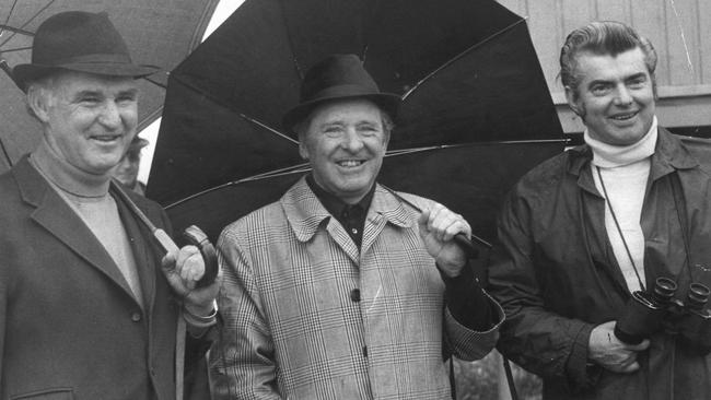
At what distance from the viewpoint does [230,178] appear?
4.28 metres

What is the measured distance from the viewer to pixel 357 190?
4.02 meters

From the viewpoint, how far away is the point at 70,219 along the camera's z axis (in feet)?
11.3

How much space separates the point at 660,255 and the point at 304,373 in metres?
1.29

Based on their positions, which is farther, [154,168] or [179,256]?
[154,168]

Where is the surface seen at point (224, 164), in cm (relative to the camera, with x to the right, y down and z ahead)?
(-49, -13, 425)

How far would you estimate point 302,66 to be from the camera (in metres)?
4.26

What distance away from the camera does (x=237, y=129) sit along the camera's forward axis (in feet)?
13.9

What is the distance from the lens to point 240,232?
400 centimetres

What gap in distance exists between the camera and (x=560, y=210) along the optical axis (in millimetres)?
4195

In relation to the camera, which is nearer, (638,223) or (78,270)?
(78,270)

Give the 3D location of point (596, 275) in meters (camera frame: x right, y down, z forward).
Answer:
(0.86, 0.27, 4.03)

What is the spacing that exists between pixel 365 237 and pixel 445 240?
1.10 ft

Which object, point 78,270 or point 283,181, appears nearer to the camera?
point 78,270

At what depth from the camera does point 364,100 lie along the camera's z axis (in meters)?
4.03

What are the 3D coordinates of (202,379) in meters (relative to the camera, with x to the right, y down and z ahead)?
(-0.52, 0.61, 3.82)

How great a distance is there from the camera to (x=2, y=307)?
3229mm

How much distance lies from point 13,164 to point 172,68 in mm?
733

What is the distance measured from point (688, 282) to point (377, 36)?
4.77 feet

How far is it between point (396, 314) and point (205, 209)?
2.86 feet

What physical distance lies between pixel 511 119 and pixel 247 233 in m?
1.16
